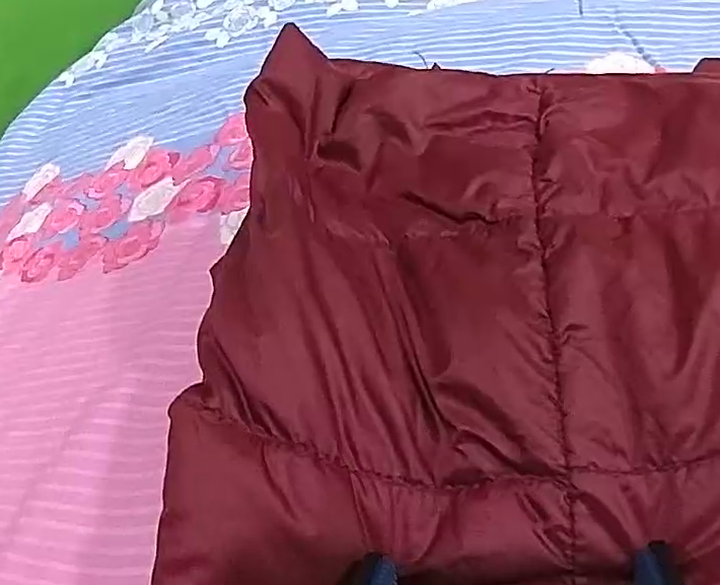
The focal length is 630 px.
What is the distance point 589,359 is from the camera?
12.6 cm

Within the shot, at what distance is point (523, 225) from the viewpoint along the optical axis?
151mm

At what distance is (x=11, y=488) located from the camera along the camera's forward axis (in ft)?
0.681

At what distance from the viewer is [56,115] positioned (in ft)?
1.474

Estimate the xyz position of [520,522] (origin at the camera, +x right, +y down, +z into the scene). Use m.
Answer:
(0.031, 0.045, 0.113)

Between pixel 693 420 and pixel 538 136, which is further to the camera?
pixel 538 136

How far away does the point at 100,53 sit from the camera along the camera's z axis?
18.27 inches

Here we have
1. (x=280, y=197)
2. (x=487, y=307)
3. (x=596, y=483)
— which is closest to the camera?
(x=596, y=483)

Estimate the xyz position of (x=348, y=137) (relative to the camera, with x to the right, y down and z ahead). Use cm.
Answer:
(-0.5, -4.6, 18.4)

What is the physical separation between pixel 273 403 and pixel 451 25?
0.325m

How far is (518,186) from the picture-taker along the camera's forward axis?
16.0 cm

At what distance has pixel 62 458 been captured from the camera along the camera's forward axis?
0.676 ft

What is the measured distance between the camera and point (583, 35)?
1.128ft

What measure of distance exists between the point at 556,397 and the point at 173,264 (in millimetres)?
197

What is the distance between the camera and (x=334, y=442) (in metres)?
0.131

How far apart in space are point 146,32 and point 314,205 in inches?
14.91

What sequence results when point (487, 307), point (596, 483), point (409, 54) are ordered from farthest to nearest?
point (409, 54)
point (487, 307)
point (596, 483)

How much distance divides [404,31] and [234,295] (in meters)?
0.296

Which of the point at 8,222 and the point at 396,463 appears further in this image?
the point at 8,222

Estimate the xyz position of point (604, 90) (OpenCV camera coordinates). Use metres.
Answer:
(0.072, -0.066, 0.179)

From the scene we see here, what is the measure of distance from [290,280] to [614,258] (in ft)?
0.253

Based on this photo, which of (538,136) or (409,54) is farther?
(409,54)

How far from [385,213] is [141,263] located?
15.9 centimetres
